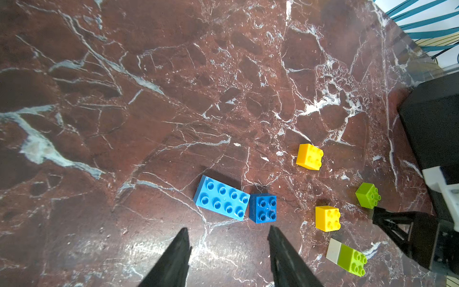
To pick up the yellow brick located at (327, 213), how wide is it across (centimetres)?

About 3.7 centimetres, judging by the image.

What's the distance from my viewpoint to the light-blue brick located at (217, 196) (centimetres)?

18.9 centimetres, roughly.

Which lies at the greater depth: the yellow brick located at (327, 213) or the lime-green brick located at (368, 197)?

The lime-green brick lies farther out.

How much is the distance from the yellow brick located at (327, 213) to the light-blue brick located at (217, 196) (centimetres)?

Around 18.9 centimetres, point to point.

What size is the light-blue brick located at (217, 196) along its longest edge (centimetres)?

close to 6.6 centimetres

